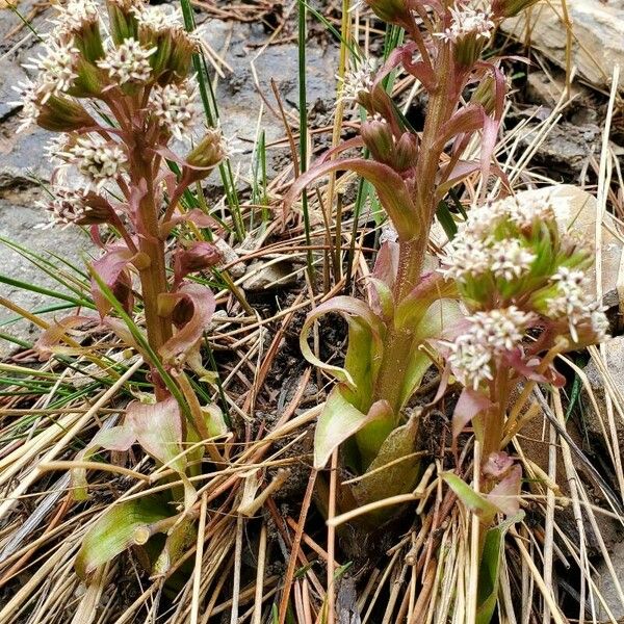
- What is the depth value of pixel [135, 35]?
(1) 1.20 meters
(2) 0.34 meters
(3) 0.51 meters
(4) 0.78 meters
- 2
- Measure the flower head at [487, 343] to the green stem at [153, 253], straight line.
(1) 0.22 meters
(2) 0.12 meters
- 2
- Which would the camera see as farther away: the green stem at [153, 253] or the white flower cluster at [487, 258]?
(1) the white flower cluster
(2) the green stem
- 2
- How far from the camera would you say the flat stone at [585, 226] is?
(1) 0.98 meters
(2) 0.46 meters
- 2
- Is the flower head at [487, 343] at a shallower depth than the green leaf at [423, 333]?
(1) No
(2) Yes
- 2
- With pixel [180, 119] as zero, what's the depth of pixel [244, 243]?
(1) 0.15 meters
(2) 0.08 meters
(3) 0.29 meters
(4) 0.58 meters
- 1
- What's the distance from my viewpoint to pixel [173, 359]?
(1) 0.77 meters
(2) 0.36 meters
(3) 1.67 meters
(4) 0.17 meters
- 2
